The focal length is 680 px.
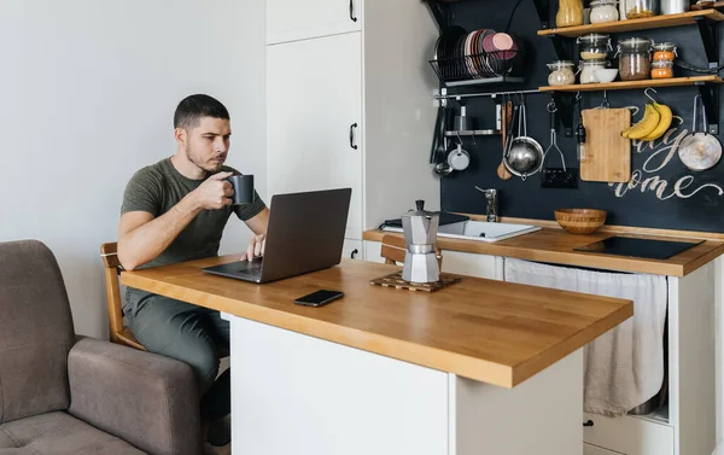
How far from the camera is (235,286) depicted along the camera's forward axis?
1.80 meters

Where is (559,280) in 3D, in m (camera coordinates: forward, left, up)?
(2.45, -0.71, -0.19)

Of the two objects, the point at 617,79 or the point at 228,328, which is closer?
the point at 228,328

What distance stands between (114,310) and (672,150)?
2267 millimetres

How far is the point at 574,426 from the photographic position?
64.0 inches

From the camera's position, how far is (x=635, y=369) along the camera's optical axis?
2287mm

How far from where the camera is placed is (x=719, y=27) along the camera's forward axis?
2607 millimetres

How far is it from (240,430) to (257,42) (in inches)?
82.0

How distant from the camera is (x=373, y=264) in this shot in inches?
84.3

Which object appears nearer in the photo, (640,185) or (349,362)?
(349,362)

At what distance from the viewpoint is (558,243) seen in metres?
2.61

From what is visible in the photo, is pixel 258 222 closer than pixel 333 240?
No

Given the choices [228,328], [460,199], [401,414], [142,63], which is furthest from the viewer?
[460,199]

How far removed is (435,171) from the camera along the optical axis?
341 cm

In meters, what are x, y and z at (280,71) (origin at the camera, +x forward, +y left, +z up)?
(3.28, 0.39, 0.75)

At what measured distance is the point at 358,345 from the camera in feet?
4.54

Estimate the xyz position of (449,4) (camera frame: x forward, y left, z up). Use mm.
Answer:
(3354, -433, 1105)

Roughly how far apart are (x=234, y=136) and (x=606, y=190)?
1.69 metres

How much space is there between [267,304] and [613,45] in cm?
201

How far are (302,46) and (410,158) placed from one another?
0.74m

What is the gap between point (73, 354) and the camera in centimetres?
204

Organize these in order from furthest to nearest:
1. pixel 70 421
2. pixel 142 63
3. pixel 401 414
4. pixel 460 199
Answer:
pixel 460 199 → pixel 142 63 → pixel 70 421 → pixel 401 414

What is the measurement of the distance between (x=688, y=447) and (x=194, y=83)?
7.84 feet
